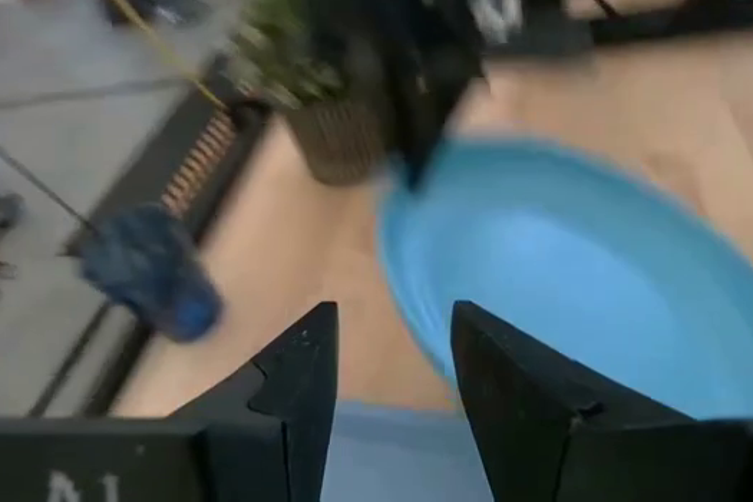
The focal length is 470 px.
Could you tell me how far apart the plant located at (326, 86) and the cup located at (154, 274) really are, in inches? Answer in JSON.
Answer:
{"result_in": 9.0}
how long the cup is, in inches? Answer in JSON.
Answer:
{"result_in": 5.3}
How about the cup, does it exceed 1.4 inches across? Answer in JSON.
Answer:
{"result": true}
